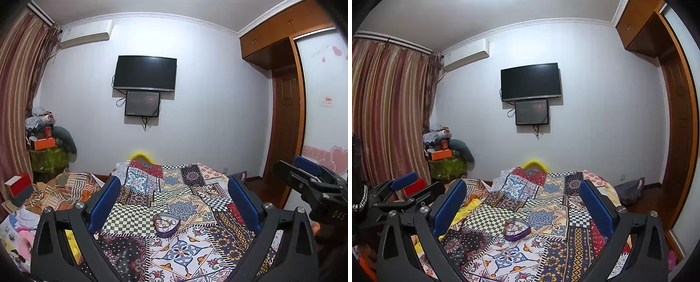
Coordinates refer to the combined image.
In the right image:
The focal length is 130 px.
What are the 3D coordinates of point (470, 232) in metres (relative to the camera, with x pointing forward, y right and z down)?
(0.426, -0.207, 0.360)

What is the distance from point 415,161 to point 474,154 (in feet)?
3.017

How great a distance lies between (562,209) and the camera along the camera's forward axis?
528 mm

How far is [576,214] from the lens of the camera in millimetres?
477

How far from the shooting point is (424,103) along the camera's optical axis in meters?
1.731

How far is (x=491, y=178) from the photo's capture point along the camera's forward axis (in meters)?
1.883

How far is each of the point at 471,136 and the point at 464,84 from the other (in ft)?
2.717

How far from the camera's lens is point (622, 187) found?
1.278 metres

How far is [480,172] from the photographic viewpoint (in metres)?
1.921

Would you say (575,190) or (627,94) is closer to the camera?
(575,190)

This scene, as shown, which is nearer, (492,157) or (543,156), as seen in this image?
(543,156)

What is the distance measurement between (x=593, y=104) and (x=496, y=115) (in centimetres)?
123.8

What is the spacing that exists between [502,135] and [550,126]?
0.621 metres

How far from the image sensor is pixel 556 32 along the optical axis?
4.385 feet

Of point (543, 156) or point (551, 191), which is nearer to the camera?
point (551, 191)

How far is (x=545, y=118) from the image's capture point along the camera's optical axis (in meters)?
1.503

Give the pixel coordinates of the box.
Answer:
(517, 229)

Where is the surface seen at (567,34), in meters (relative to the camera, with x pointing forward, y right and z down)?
(1.303, 0.625, -1.489)
